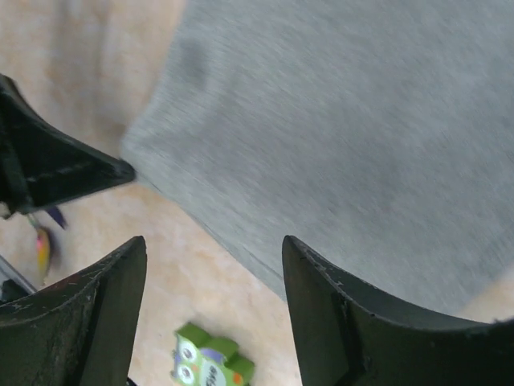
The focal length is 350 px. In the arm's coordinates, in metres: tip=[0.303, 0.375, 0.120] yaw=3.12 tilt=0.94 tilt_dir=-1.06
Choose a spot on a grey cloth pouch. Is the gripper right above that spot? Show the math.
Grey cloth pouch: at (347, 126)
Going straight down, the gripper lands at: (300, 214)
Gap right in the picture ≈ 0.029 m
Gap up in the picture ≈ 0.056 m
Picture right, in the arm's axes = (cos(yaw), sin(yaw)) = (cos(3.12), sin(3.12)) = (-1.000, 0.022)
Picture up, in the arm's axes = (-sin(yaw), cos(yaw)) = (-0.022, -1.000)
Move = gap right * picture right + gap up * picture up = 0.029 * (-1.000, 0.022) + 0.056 * (-0.022, -1.000) = (-0.030, -0.055) m
New position = tip + move = (0.303, 0.375) + (-0.030, -0.055) = (0.273, 0.320) m
Length of the move = sqrt((-0.030)^2 + (-0.055)^2) = 0.063 m
Lined up (within 0.02 m)? 0.063 >= 0.02, so no
